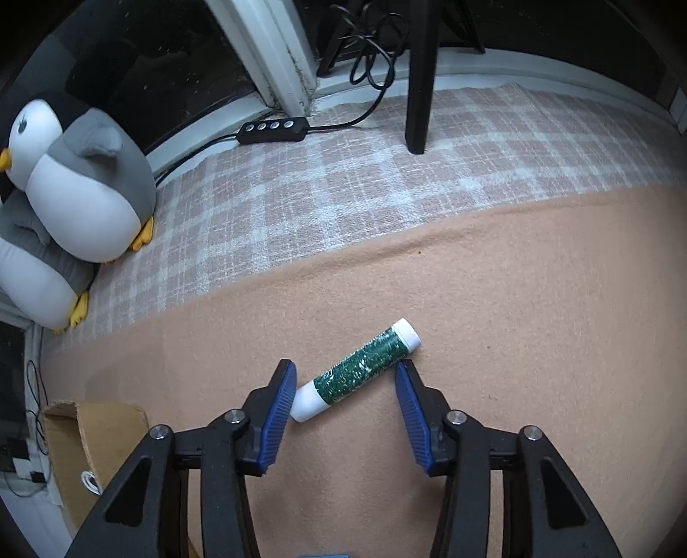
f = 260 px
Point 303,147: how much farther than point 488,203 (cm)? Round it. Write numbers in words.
five centimetres
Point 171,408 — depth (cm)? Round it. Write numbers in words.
fifteen centimetres
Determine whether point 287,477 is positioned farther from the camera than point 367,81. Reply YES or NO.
NO
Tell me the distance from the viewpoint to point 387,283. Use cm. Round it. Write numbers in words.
fourteen centimetres
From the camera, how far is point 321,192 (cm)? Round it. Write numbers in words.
seventeen centimetres
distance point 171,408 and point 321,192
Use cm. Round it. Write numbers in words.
eighteen centimetres
